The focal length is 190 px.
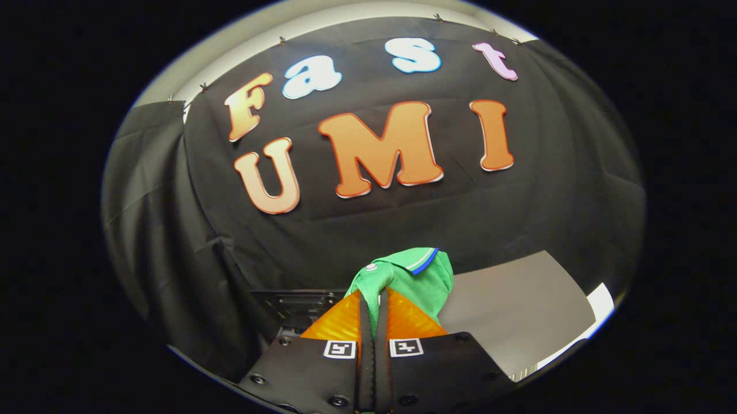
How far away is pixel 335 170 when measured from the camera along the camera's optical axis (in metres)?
0.57

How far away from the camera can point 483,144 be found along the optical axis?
1.677 feet

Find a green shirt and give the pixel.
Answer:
[411,279]

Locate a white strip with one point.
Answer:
[599,302]

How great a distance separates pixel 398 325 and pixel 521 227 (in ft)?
2.63

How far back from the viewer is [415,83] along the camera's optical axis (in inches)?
17.74

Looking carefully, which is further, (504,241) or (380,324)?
(504,241)

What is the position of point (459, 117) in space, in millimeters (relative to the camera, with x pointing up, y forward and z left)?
(361, 484, -279)

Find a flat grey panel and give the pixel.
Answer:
[518, 305]

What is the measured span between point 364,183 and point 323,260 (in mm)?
380

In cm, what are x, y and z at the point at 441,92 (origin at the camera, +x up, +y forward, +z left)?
(45.3, 45.5, -22.0)

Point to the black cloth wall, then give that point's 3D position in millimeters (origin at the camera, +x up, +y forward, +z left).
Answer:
(368, 230), at (-61, 640, 15)

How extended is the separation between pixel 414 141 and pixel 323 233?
0.47 m

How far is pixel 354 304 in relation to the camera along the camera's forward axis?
11.1 centimetres

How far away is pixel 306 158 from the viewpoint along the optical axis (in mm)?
567

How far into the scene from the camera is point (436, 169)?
21.74 inches

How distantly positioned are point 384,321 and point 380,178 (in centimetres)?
52.1

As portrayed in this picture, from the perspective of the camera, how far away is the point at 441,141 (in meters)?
0.52

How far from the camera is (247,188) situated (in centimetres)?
62.6

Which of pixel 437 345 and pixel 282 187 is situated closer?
pixel 437 345
